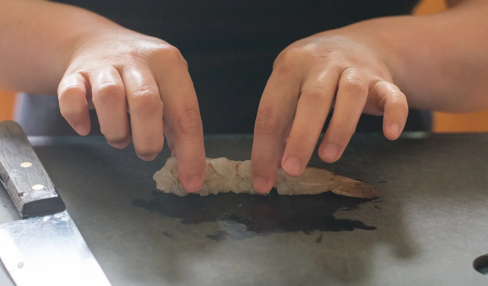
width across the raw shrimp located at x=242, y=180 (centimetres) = 2.1
